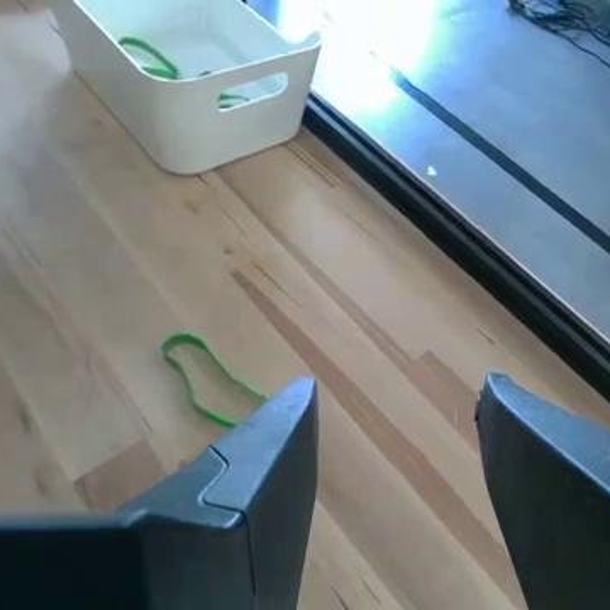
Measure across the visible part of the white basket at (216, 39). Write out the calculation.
True size ≈ 16.6 cm
Edges: (92, 87), (309, 87)
Size in the image = 309 − 92 = 217 px
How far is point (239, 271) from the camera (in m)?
0.356
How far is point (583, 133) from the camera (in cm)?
213.9
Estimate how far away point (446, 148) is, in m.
1.927
